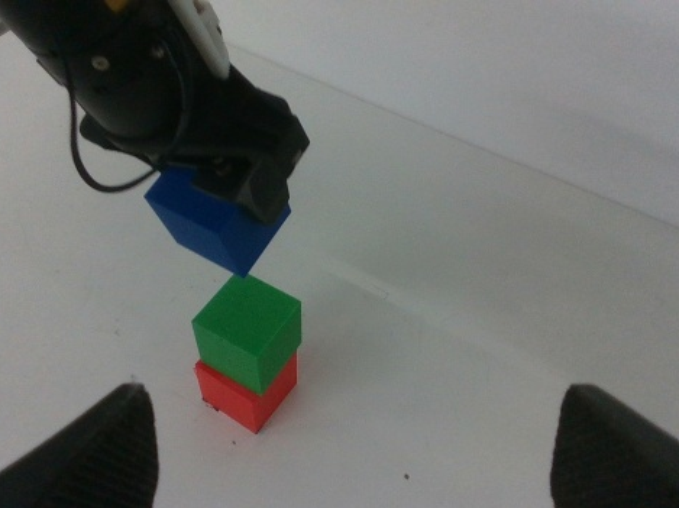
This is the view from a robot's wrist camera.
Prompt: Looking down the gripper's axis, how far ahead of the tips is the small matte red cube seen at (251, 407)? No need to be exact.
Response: 0.28 m

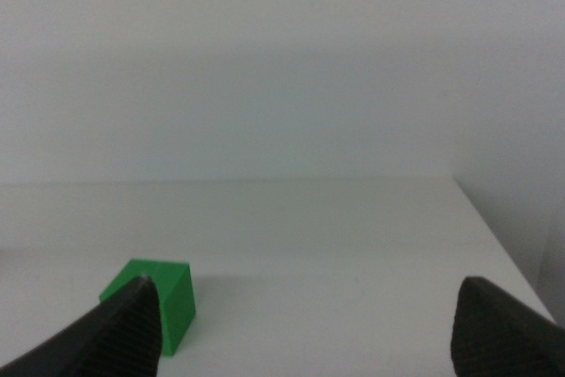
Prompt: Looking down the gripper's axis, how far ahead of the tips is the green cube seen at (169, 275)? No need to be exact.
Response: 0.22 m

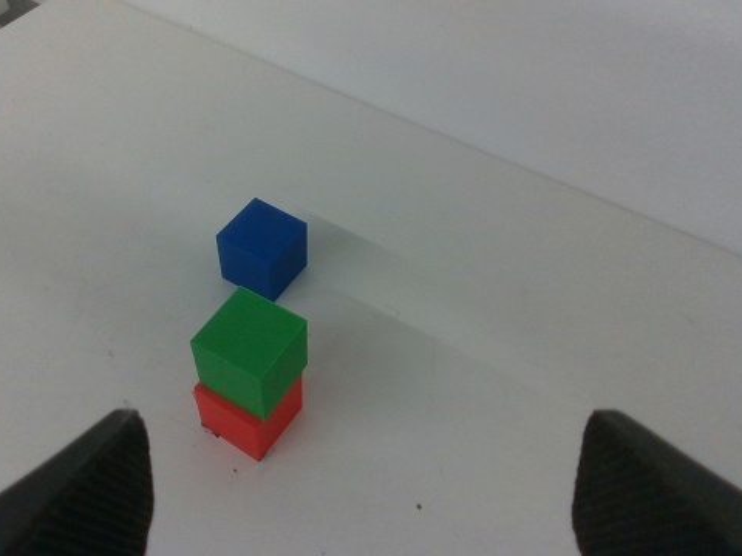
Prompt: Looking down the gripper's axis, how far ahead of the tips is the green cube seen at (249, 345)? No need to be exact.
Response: 0.26 m

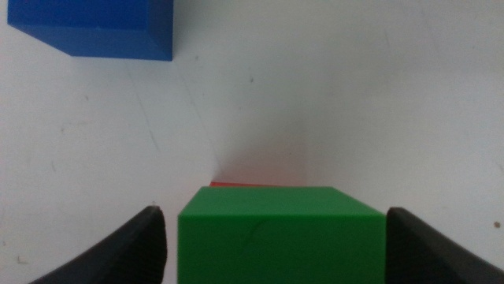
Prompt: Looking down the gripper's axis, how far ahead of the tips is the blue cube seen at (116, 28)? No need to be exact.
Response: 0.03 m

